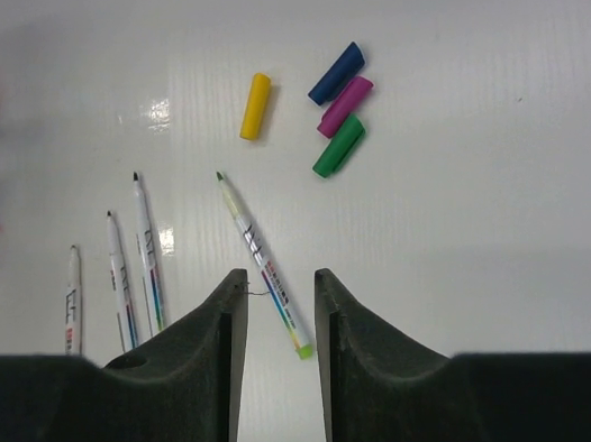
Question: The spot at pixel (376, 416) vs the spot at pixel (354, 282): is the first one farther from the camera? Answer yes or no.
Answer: no

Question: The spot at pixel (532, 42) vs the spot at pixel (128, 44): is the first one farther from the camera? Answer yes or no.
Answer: no

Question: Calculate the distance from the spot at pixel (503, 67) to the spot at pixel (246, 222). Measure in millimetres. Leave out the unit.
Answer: 178

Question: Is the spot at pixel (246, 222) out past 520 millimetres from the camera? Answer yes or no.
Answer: no

